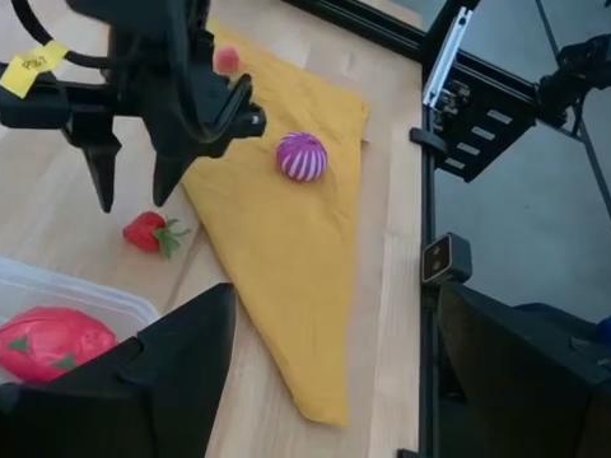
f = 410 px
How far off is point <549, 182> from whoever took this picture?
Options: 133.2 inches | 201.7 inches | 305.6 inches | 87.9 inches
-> 87.9 inches
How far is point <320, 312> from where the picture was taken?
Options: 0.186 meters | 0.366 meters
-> 0.366 meters
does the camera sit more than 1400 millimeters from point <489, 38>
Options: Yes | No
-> Yes
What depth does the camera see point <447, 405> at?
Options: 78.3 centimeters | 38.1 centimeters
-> 38.1 centimeters
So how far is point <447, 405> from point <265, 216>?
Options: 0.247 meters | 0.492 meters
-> 0.247 meters
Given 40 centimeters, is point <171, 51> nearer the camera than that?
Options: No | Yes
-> Yes
